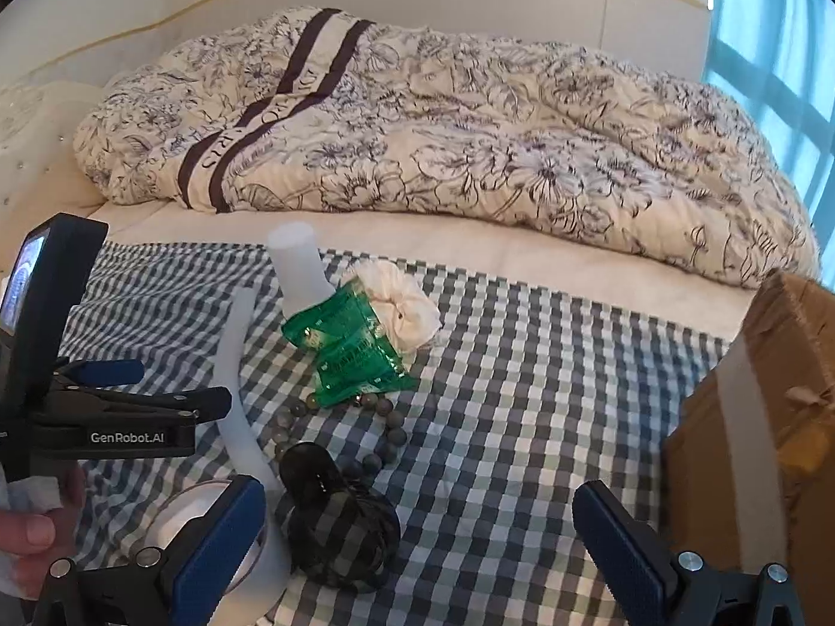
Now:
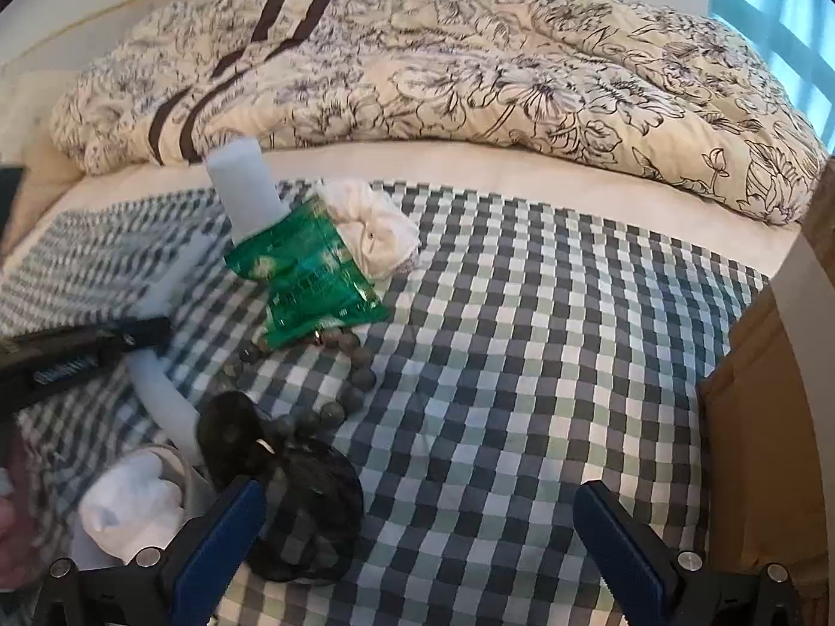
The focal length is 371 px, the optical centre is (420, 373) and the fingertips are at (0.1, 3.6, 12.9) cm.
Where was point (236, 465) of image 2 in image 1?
[295, 499]
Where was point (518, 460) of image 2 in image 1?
[515, 501]
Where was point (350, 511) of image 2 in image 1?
[387, 536]
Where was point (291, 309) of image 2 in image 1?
[337, 376]
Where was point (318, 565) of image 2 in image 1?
[364, 576]
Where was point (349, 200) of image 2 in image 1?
[383, 283]
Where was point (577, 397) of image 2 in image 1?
[561, 454]
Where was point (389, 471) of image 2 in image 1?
[417, 508]
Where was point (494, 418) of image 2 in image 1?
[498, 469]
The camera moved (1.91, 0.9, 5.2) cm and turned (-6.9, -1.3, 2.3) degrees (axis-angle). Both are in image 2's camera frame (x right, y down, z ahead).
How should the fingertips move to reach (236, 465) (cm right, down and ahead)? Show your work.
In image 1: (295, 499)
Lens distortion: too large to triangulate
Depth by eye ≈ 11.5 cm
Right of the camera ≈ -6.4 cm
Down from the camera ≈ 3.2 cm
Offset = (right, down, depth) - fingertips = (-6.4, 3.2, 11.5) - (0.1, 3.6, 12.9) = (-6.5, -0.4, -1.4) cm
Would closing now pinch that exact spot? no
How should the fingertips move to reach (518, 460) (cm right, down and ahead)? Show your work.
In image 1: (515, 501)
Lens distortion: too large to triangulate
Depth by eye ≈ 15.0 cm
Right of the camera ≈ 4.1 cm
Down from the camera ≈ 3.7 cm
Offset = (right, down, depth) - fingertips = (4.1, 3.7, 15.0) - (0.1, 3.6, 12.9) = (4.0, 0.1, 2.1) cm
Would closing now pinch that exact spot? no
